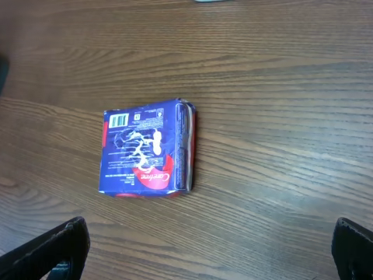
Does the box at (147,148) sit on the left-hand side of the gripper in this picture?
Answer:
Yes.
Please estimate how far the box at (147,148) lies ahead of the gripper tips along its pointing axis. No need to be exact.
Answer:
Roughly 21 cm.
